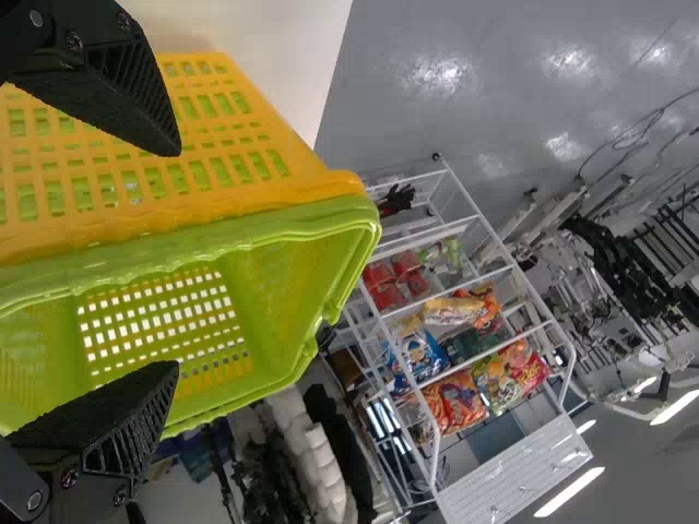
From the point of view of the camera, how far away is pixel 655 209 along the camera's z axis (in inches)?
242.42

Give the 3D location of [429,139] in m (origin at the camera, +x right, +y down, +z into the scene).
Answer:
(0.369, -0.542, 1.954)

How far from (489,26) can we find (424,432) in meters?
1.492

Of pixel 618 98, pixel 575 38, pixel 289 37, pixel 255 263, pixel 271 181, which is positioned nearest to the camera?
pixel 271 181

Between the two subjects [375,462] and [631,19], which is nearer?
[631,19]

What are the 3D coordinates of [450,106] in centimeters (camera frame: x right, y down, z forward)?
(43.3, -64.5, 181.8)

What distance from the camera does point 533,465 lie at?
1657 millimetres

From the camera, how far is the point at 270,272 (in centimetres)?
44.5

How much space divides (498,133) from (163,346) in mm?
2118

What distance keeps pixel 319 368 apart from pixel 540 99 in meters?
2.952

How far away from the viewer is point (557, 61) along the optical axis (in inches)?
74.91

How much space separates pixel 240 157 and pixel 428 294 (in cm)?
155.6

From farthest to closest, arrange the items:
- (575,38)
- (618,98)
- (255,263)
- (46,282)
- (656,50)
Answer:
(618,98)
(656,50)
(575,38)
(255,263)
(46,282)

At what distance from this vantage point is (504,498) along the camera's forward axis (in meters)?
1.572

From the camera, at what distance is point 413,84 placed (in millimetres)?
1599

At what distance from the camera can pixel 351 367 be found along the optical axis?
4010 mm

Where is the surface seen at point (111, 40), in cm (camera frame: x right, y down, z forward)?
(-7.1, -6.5, 12.8)

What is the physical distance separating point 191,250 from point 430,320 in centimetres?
161.0

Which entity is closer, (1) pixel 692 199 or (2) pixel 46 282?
(2) pixel 46 282

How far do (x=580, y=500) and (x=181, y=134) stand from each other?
257.88 inches

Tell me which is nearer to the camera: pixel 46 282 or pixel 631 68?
pixel 46 282

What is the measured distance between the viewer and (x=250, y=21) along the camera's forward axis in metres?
0.347

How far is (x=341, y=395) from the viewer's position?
13.144 ft
